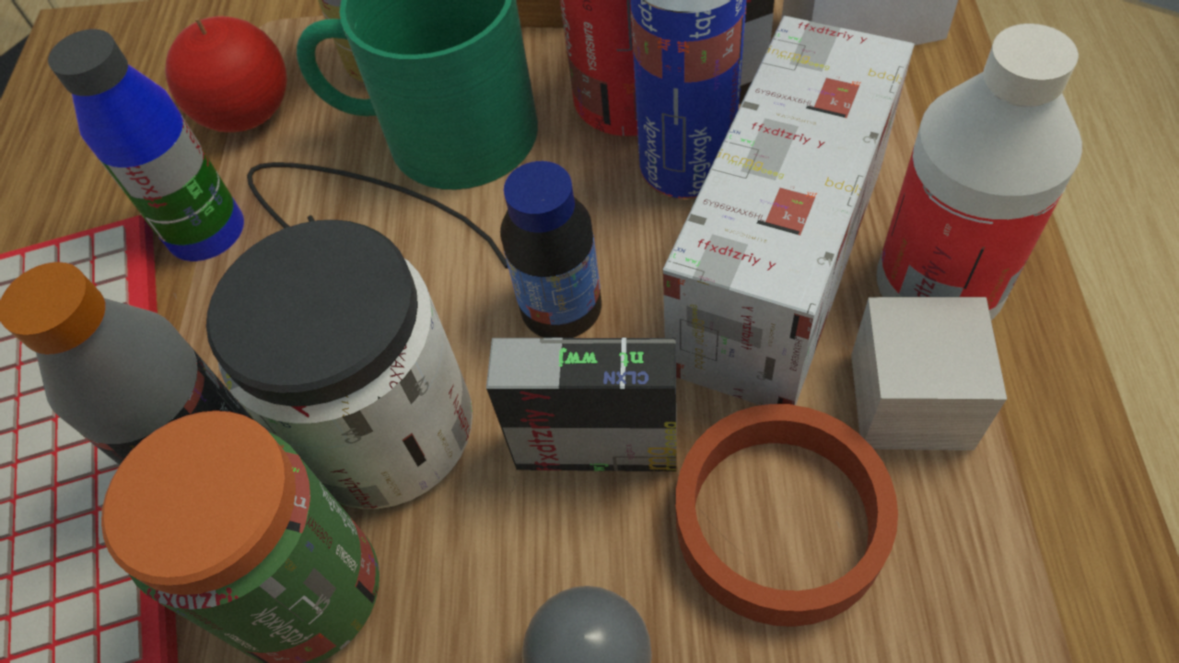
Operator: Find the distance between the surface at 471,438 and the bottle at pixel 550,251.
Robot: 10.1 centimeters
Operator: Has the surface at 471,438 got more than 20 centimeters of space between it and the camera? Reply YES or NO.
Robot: YES
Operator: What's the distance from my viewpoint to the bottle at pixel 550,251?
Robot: 41.5 centimeters
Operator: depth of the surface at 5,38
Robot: 175.6 centimeters
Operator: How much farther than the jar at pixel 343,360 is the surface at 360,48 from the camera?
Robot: 11.9 centimeters
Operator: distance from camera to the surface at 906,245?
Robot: 42.8 centimeters
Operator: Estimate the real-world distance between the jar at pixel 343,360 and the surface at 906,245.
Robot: 25.6 centimeters
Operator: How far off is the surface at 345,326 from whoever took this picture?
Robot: 35.0 centimeters
